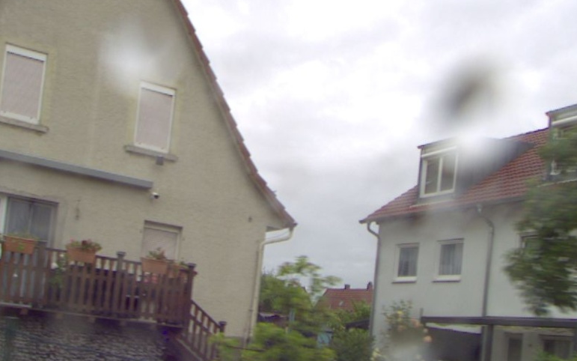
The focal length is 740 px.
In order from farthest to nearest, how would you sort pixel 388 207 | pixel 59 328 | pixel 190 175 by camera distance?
1. pixel 388 207
2. pixel 190 175
3. pixel 59 328

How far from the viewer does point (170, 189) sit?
50.5ft

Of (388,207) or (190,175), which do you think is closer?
(190,175)

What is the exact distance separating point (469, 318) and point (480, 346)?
1534mm

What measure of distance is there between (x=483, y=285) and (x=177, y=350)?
11635mm

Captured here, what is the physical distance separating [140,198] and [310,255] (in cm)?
897

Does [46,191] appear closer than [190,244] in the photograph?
Yes

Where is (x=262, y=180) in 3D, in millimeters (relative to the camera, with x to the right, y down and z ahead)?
(-595, 14, 16304)

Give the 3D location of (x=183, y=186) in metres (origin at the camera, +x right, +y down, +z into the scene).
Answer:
(-2.23, 0.11, 15.58)

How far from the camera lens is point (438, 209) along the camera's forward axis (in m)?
23.7

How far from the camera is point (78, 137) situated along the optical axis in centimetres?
1451

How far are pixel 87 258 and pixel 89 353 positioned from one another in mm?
1594

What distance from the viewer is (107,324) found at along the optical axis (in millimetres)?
11933

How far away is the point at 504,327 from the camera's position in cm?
1846

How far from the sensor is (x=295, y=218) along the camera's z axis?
16.5 metres

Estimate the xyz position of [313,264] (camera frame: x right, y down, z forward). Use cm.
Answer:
(23, 76, 696)

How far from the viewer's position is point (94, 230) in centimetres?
1446

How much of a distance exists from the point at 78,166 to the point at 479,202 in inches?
490

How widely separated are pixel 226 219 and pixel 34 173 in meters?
4.16

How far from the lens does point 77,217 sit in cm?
1432

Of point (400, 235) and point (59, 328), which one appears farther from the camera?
point (400, 235)

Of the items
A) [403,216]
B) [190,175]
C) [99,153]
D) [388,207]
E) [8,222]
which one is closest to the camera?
[8,222]

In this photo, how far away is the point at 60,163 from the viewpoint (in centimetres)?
1400
